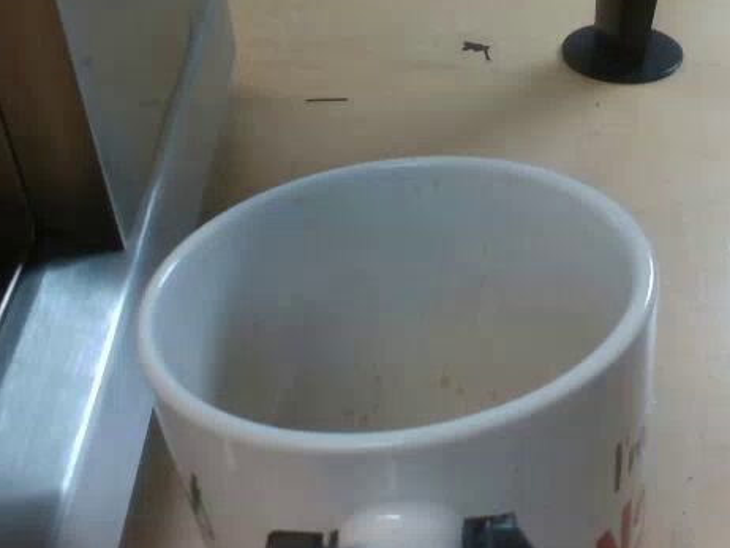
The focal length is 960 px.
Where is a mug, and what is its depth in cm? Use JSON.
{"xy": [395, 349], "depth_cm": 19.7}
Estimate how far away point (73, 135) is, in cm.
21.9
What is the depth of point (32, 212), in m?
0.231
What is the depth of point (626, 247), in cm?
16.1
